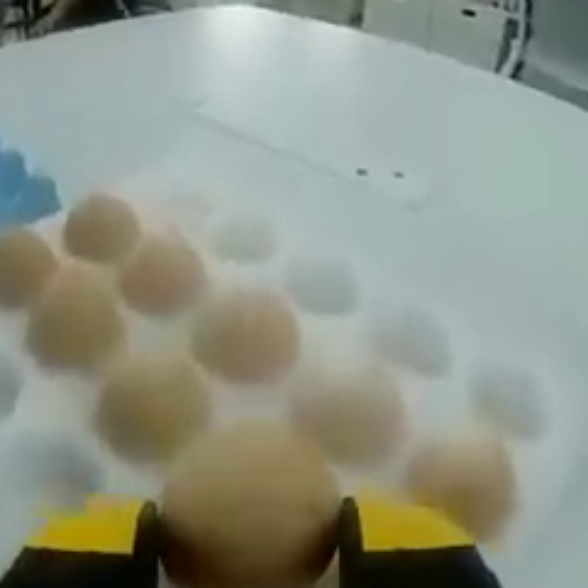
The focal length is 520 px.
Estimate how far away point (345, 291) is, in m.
0.25
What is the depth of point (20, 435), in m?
0.17
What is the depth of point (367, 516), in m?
0.10
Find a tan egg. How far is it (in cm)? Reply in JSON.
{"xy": [250, 501], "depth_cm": 10.2}
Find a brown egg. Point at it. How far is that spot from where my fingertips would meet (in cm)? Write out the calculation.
Where the fingertips would meet: at (291, 471), depth ≈ 12.8 cm
Brown egg: at (245, 335), depth ≈ 20.3 cm
Forward = object depth - fingertip depth = 20.3 - 12.8 = 7.5 cm
Right of the fingertips ≈ -1.3 cm
Down from the fingertips ≈ -2.6 cm
Straight-line distance = sqrt(forward^2 + right^2 + down^2) = sqrt(7.5^2 + (-1.3)^2 + (-2.6)^2) = 8.0 cm
